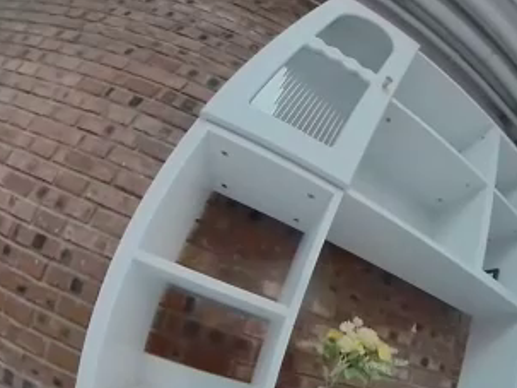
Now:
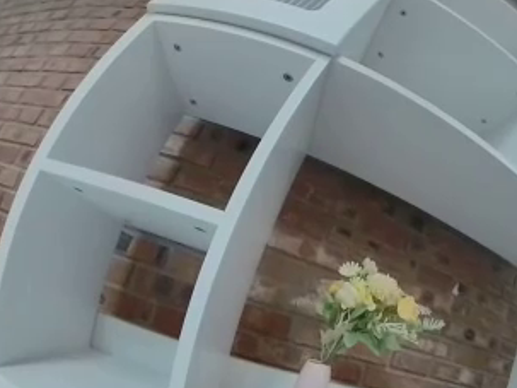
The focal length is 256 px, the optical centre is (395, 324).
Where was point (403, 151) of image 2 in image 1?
[383, 243]
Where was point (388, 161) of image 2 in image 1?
[370, 246]
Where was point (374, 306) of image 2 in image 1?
[363, 351]
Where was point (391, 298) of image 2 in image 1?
[374, 345]
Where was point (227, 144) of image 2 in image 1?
[242, 214]
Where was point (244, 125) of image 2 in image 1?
[261, 208]
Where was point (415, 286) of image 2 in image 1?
[384, 327]
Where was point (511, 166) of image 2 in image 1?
[453, 258]
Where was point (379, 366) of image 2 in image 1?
out of view
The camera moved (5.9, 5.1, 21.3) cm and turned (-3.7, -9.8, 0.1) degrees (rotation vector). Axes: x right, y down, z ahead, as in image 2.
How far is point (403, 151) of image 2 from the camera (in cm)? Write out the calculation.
Same point in image 1: (383, 243)
Lens distortion: too large to triangulate
Estimated depth ≈ 38.3 cm
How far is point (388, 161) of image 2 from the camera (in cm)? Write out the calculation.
Same point in image 1: (370, 246)
Lens distortion: too large to triangulate
Estimated depth ≈ 42.0 cm
